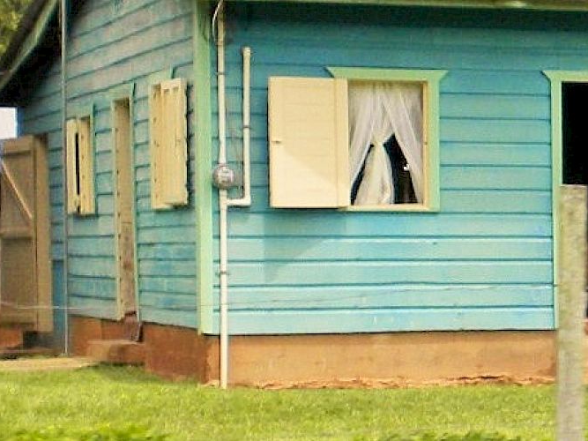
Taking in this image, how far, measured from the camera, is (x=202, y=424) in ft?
46.5

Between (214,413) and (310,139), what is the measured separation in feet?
8.43

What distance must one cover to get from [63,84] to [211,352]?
16.8 feet

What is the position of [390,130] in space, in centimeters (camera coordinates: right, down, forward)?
(70, -65, 1698)

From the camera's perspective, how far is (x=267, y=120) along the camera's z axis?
1650cm

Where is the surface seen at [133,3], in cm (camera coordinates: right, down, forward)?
(-125, -169, 1855)

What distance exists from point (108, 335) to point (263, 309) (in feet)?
11.2

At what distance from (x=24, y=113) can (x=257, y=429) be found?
9.71m

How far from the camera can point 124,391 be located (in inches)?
638

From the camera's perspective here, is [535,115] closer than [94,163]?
Yes

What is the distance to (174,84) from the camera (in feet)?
56.0

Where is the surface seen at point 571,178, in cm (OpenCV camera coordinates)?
(245, -37, 2065)

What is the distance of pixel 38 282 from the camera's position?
21583 millimetres

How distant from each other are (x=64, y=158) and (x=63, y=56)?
92cm

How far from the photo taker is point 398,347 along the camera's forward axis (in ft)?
55.4

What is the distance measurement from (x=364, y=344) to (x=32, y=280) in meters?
5.68

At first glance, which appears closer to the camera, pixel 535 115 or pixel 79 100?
pixel 535 115

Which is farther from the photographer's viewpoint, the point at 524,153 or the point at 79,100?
the point at 79,100

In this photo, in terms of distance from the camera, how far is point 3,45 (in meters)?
37.4

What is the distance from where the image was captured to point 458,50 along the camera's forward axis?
55.5ft

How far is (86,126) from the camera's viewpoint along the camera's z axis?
66.8 ft
